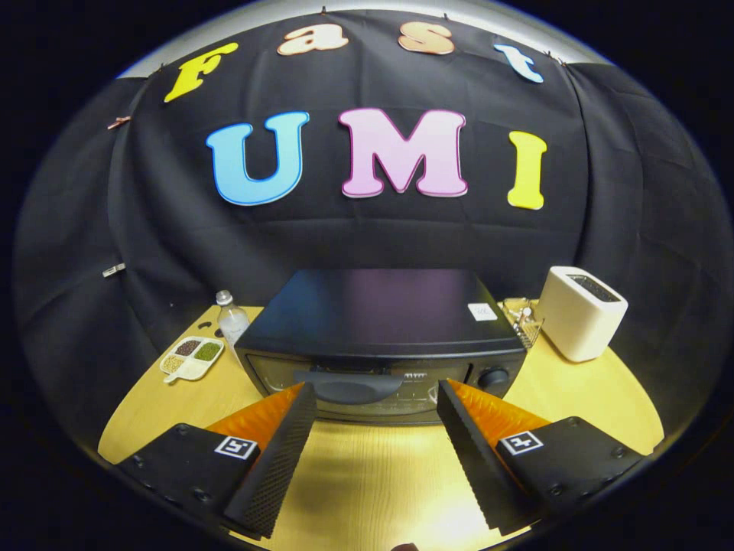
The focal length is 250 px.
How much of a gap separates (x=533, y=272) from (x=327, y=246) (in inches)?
27.23

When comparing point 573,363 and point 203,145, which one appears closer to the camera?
point 573,363

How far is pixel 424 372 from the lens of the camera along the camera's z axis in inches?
8.64

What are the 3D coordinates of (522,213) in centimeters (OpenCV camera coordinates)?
(48.5, -22.8, 65.7)

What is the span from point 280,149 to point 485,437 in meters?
0.771

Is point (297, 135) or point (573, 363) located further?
point (297, 135)

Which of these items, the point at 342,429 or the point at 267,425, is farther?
the point at 342,429

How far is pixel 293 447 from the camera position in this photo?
0.085 meters

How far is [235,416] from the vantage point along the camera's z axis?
0.293 ft

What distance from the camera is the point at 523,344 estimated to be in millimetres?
208

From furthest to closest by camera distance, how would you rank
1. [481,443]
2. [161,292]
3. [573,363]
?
[161,292], [573,363], [481,443]

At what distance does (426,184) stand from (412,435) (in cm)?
65.8

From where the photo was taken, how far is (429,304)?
298 millimetres

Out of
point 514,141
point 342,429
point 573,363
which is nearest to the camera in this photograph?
point 342,429

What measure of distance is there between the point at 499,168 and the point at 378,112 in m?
0.396

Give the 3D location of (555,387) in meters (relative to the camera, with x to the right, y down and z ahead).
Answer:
(0.322, 0.216, 0.294)

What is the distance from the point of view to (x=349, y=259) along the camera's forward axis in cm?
72.8

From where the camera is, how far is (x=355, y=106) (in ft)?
1.796

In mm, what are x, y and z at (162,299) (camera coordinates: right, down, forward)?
(-799, 95, 731)

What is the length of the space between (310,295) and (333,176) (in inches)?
17.85

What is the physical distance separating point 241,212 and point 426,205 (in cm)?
54.3

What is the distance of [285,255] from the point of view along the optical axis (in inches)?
28.71

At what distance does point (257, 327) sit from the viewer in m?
0.268
